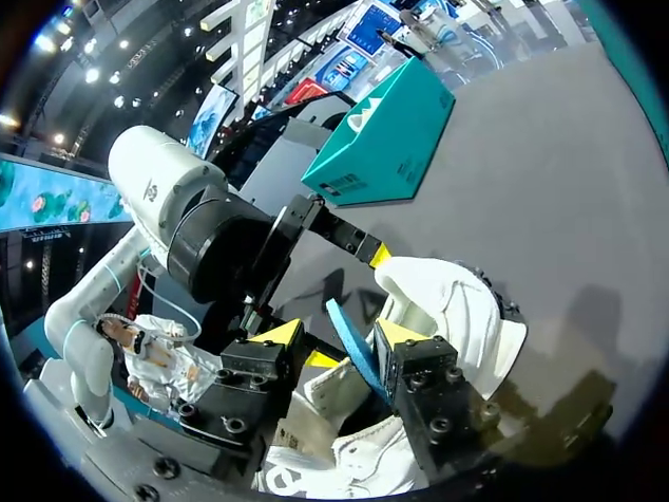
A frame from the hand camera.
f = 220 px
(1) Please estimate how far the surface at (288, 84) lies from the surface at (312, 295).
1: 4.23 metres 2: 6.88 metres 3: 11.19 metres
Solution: 2
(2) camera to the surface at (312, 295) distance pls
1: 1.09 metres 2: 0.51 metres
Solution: 2
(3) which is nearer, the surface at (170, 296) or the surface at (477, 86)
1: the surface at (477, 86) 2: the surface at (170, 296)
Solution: 1
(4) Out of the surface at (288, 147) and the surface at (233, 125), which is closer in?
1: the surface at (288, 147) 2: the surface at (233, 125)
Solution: 1
